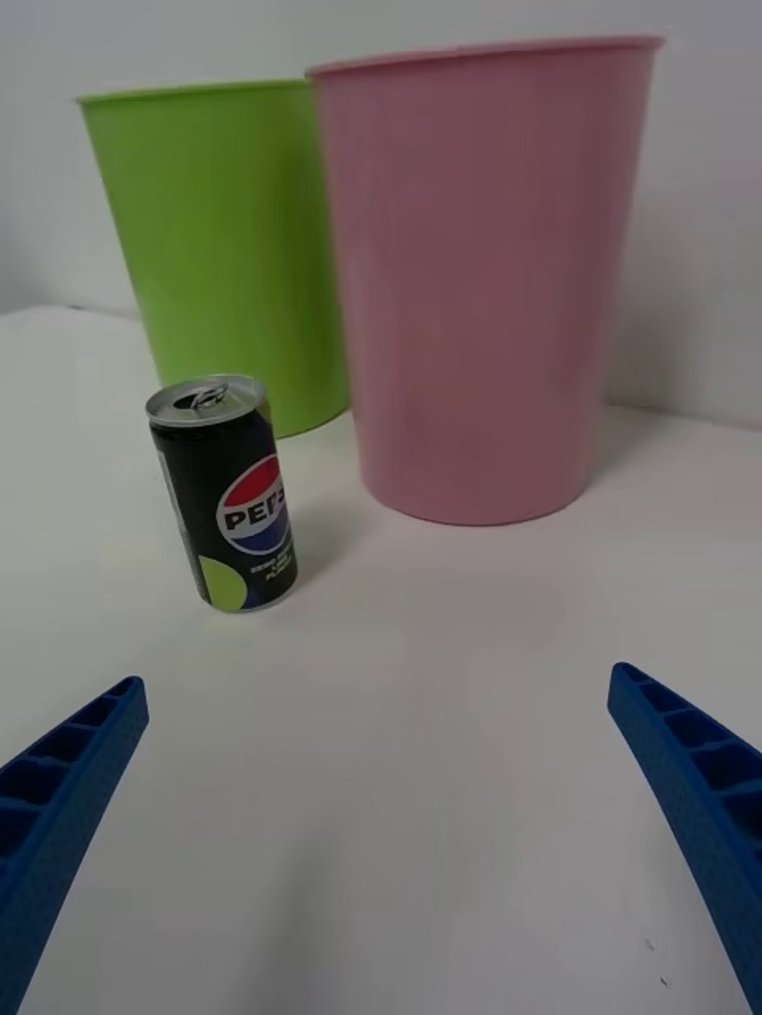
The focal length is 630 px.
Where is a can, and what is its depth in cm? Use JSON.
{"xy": [218, 455], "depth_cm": 25.7}
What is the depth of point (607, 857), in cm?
19.4
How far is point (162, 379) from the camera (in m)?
0.463
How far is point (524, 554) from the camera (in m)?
0.326
